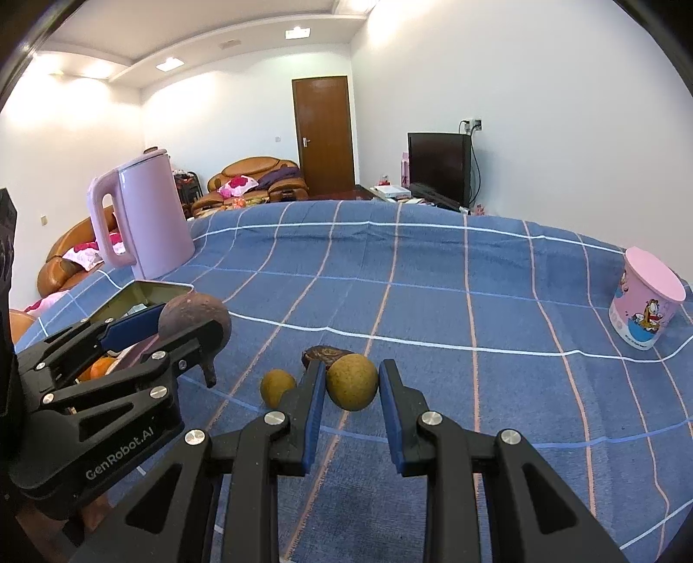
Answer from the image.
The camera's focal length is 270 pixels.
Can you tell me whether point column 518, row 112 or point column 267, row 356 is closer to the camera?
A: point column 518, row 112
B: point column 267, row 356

B

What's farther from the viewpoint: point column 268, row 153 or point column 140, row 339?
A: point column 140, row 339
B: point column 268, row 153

B

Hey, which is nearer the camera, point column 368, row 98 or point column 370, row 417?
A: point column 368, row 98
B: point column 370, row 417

B

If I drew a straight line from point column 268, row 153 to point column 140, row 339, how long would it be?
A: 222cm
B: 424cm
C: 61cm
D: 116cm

B

